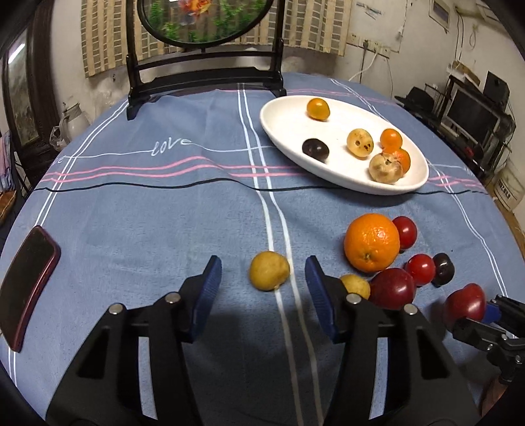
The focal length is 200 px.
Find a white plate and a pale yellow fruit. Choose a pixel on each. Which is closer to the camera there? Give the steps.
White plate: at (285, 120), depth ~ 28.5 cm
Pale yellow fruit: at (268, 268), depth ~ 12.4 cm
Comparison: 12.4 < 28.5
Closer to the camera: pale yellow fruit
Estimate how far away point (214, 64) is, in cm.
85.2
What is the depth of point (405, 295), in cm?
9.9
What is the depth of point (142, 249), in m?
0.144
